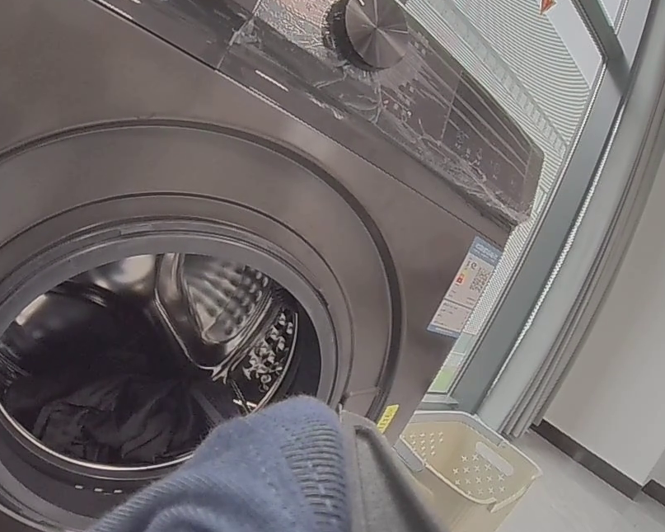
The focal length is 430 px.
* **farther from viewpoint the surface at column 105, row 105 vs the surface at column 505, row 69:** the surface at column 505, row 69
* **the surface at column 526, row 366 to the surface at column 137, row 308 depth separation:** 5 feet
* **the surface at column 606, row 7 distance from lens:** 6 feet
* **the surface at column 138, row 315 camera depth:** 2 feet
